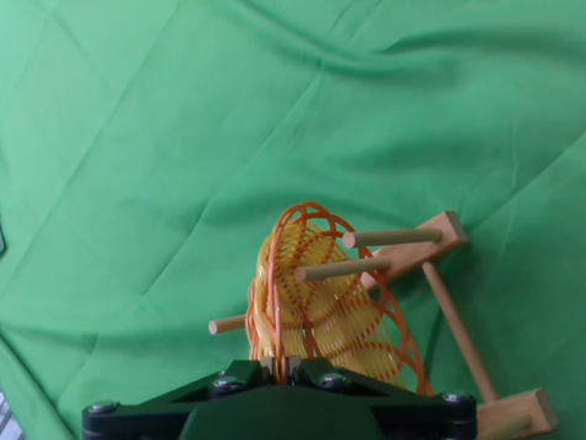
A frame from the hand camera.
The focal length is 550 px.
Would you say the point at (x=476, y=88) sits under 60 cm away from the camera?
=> Yep.
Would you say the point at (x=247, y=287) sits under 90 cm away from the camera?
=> Yep.
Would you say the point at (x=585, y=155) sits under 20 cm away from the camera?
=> Nope.
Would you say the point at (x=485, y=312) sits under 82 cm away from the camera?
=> Yep.
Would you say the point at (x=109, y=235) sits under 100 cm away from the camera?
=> Yep.
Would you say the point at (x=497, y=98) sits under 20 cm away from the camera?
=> Nope.
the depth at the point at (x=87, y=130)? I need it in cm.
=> That's 62.5 cm.
